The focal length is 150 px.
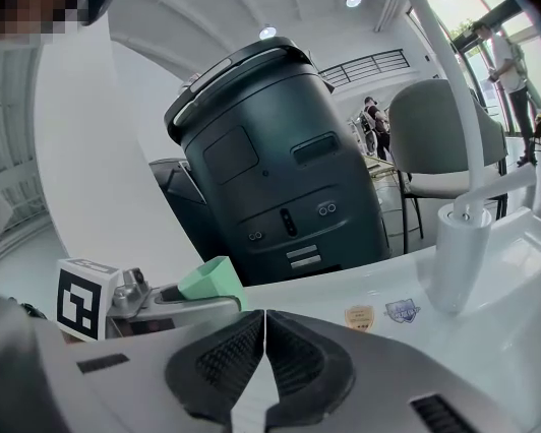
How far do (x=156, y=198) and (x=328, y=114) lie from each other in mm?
479

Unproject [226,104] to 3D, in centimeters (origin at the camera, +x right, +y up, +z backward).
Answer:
(-12.2, 32.3, -38.1)

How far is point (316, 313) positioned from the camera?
0.193 meters

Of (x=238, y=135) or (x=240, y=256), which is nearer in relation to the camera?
(x=238, y=135)

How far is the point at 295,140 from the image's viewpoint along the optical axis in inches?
14.95

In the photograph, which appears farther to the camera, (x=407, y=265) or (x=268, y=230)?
(x=268, y=230)

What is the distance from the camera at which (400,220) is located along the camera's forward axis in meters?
1.083

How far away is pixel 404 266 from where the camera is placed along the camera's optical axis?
17.4 cm

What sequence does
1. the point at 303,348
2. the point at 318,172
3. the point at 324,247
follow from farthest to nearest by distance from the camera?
1. the point at 324,247
2. the point at 318,172
3. the point at 303,348

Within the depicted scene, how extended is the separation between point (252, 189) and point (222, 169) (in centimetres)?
11.4

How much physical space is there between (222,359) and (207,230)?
76.3 cm

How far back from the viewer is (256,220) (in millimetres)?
467

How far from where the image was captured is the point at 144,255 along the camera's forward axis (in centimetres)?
24.3

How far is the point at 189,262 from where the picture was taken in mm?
330

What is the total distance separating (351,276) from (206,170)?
47.7cm

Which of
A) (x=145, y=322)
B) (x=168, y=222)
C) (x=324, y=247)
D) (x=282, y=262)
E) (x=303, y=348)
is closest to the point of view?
(x=303, y=348)

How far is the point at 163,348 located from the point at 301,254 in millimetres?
453

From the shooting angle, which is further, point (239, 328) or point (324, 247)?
point (324, 247)

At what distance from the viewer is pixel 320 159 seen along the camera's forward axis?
385 millimetres

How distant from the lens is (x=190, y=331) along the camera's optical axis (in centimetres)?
6.1

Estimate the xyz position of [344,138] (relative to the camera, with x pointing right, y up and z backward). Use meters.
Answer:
(0.196, 0.211, -0.372)

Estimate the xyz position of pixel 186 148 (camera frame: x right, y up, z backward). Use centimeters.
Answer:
(-28.6, 23.9, -47.2)

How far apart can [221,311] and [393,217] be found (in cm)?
158.0
